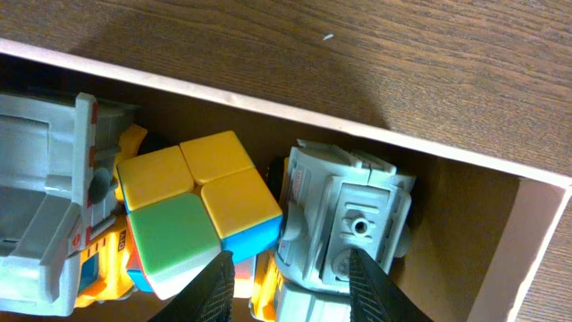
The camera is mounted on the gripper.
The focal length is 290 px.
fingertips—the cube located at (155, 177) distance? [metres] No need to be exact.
Looks like 0.07 metres.

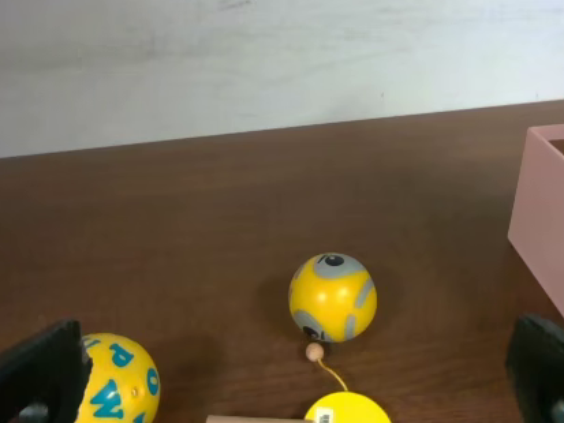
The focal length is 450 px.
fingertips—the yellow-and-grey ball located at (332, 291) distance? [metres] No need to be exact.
Looks like 0.18 metres.

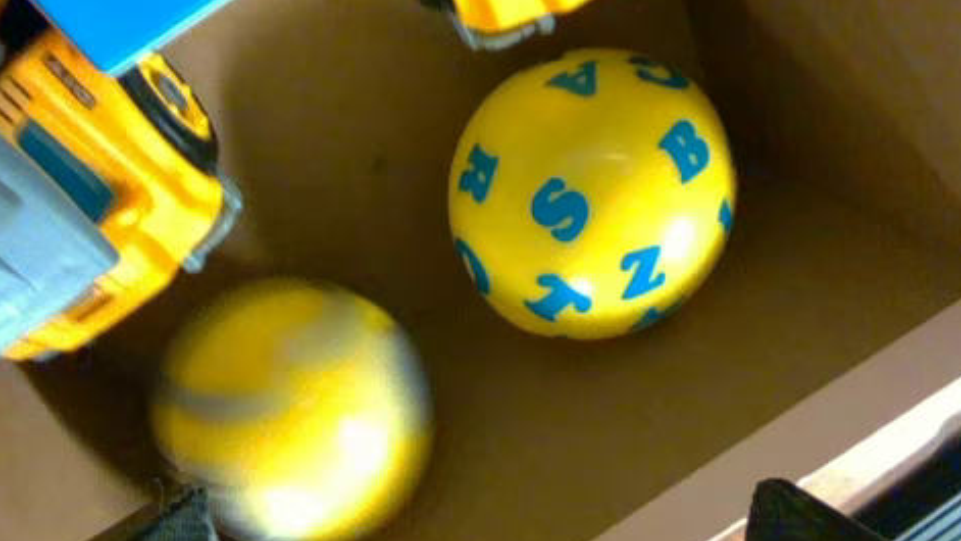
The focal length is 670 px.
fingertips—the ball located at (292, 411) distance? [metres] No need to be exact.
Looks like 0.06 metres.

